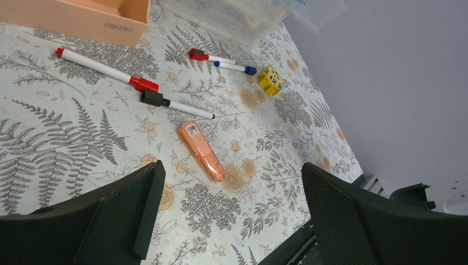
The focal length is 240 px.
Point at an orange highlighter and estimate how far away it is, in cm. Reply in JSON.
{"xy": [190, 134], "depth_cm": 29.1}
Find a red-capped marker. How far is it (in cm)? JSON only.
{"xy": [142, 84], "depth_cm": 27.8}
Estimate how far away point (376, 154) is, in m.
0.71
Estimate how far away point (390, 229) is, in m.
0.06
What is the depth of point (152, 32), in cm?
34.5
